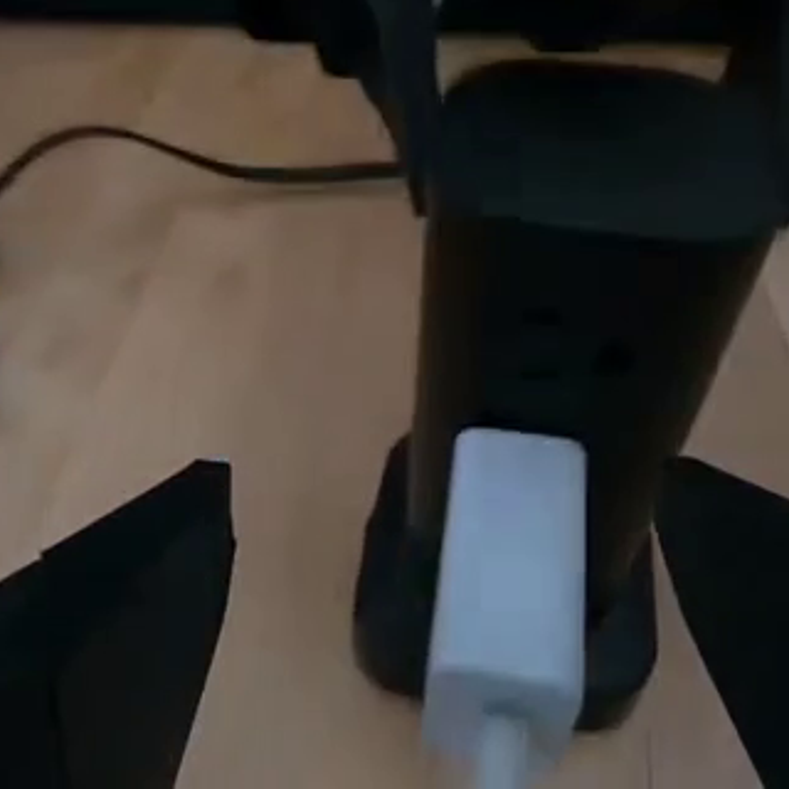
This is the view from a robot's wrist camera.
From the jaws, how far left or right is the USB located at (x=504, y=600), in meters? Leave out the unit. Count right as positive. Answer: 0.010
